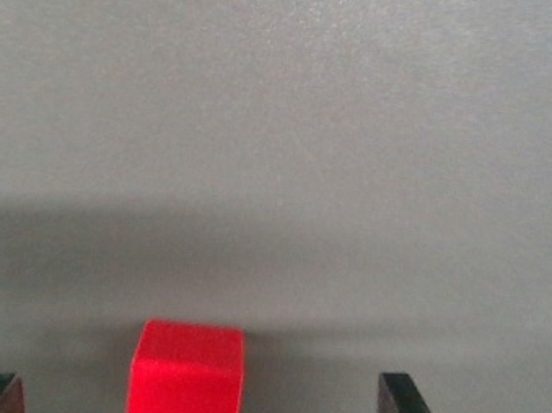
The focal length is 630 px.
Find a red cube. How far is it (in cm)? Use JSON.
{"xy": [186, 368], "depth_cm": 19.5}
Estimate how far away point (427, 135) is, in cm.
22.4
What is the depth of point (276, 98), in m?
0.221
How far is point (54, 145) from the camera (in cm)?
22.3
